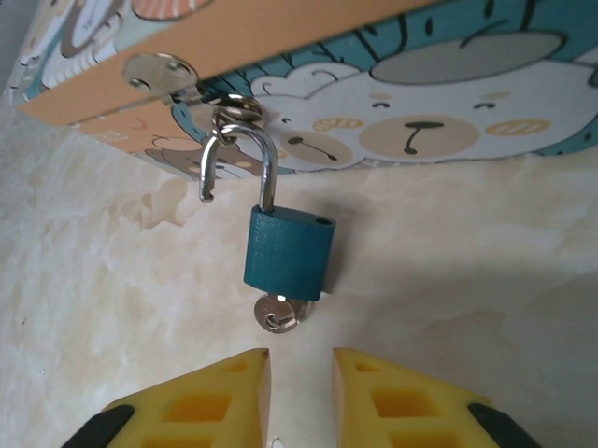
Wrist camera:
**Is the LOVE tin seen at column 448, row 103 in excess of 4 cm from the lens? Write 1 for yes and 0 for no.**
1

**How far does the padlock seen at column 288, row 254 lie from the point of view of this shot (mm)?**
The padlock seen at column 288, row 254 sits about 101 mm away.

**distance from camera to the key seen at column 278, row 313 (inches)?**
4.5 in or so.

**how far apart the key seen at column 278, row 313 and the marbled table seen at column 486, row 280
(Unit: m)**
Roughly 0.060 m in a straight line.

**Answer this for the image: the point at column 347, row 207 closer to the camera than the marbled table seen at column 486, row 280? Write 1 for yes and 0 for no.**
0

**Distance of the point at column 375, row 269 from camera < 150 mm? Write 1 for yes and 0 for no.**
1

